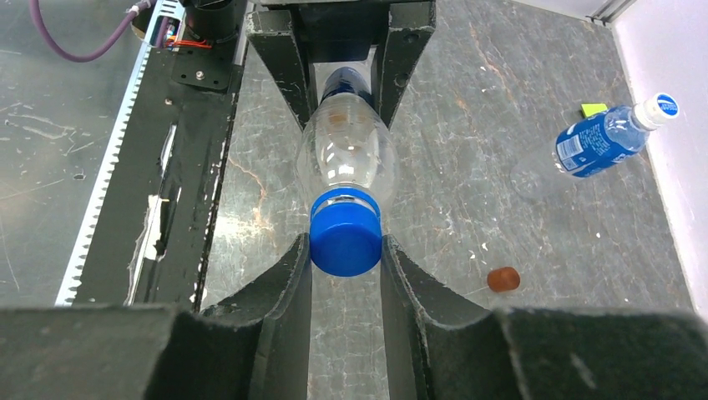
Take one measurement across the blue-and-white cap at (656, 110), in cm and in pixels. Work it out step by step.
Real size ≈ 2.9 cm
Edges: (650, 98), (664, 124)
Size in the image = √((664 - 650)² + (124 - 98)²) = 30 px
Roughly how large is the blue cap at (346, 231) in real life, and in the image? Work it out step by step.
Real size ≈ 3.6 cm
Edges: (346, 188), (346, 276)
Size in the image = 276 - 188 = 88 px
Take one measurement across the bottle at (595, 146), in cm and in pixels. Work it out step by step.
Real size ≈ 6.1 cm
Edges: (583, 121), (606, 168)
Size in the image = √((606 - 583)² + (168 - 121)²) = 52 px
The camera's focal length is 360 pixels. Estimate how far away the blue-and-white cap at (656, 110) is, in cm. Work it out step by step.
Depth = focal length · real size / size in the image = 360 · 2.9 / 30 = 34.8 cm
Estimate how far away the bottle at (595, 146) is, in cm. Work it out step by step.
Depth = focal length · real size / size in the image = 360 · 6.1 / 52 = 42.2 cm
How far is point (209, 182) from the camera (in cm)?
43.0
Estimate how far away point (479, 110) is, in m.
0.575
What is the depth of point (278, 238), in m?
0.427
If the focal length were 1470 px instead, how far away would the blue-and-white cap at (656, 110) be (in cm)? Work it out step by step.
Depth = focal length · real size / size in the image = 1470 · 2.9 / 30 = 142.1 cm
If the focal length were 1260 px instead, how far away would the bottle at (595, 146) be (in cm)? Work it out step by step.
Depth = focal length · real size / size in the image = 1260 · 6.1 / 52 = 147.8 cm
